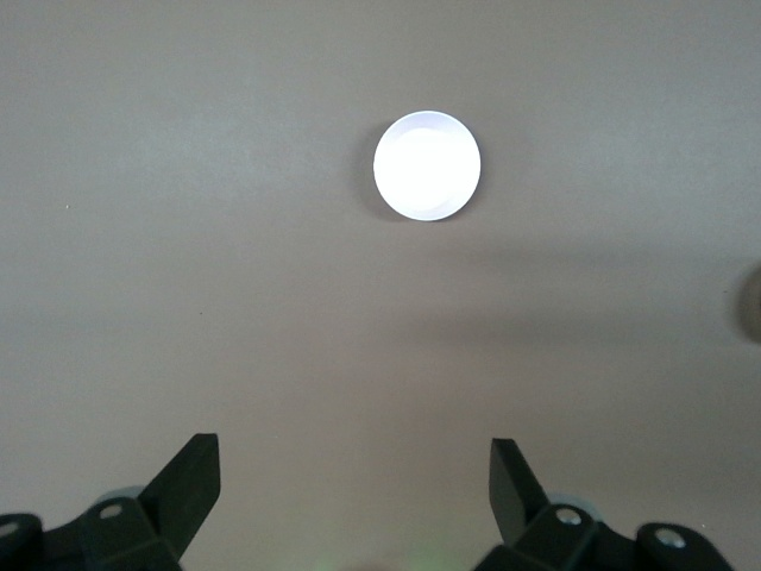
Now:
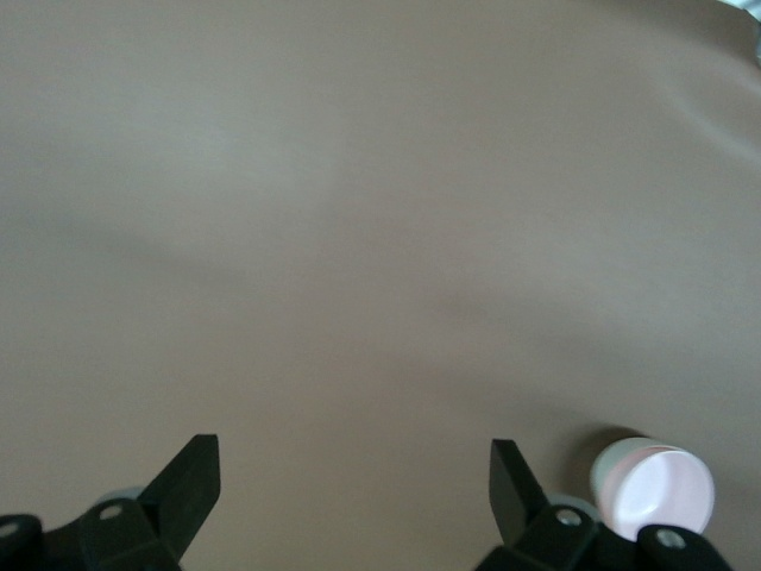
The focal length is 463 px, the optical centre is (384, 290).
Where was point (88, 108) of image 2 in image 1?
[237, 123]
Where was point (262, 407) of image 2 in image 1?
[456, 337]
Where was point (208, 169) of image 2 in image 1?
[355, 143]
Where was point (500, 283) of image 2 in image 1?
[637, 164]
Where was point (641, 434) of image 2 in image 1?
out of view
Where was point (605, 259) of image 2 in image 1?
[729, 112]
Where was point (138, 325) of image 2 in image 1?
[331, 299]
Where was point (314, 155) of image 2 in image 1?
[445, 101]
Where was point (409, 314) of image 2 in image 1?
[564, 217]
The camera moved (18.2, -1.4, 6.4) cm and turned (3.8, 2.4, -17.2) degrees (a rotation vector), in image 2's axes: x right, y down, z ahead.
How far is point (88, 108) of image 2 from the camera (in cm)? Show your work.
In image 1: (237, 123)
Lens distortion: small
Corrected for the turn = (237, 123) rotated by (-3.8, -2.4, 17.2) degrees = (271, 117)
Shift in x = 271 − 88 = 183 px
Pixels from centre = 271 − 384 = -113 px
Depth = (focal length × move right − pixels from centre × move ahead) / shift = (463 × 18.2 − (-113) × 6.4) / 183 = (8426.6 − (-723.2)) / 183 = 9149.8 / 183 = 50.0 cm
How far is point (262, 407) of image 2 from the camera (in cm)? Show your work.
In image 1: (456, 337)
Lens distortion: small
Corrected for the turn = (456, 337) rotated by (-3.8, -2.4, 17.2) degrees = (415, 384)
Shift in x = 415 − 262 = 153 px
Pixels from centre = 415 − 384 = 31 px
Depth = (focal length × move right − pixels from centre × move ahead) / shift = (463 × 18.2 − 31 × 6.4) / 153 = (8426.6 − 198.4) / 153 = 8228.2 / 153 = 53.8 cm
